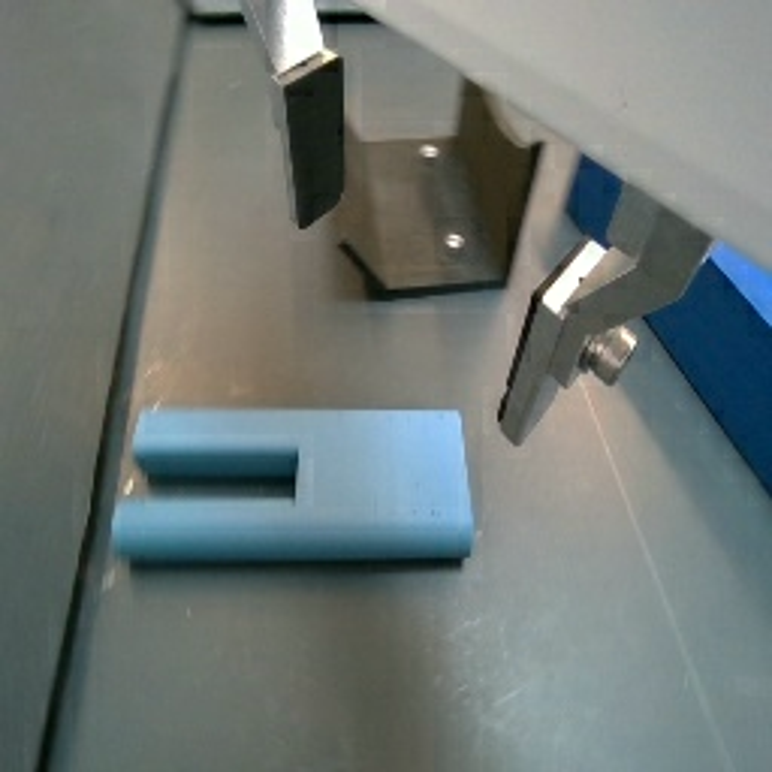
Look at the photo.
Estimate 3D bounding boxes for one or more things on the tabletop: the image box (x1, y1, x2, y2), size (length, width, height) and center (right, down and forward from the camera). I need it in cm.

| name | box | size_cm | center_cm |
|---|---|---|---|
| light blue plastic block | [112, 410, 473, 561] | [14.7, 5.0, 2.0] | [-3.9, 3.5, 21.3] |

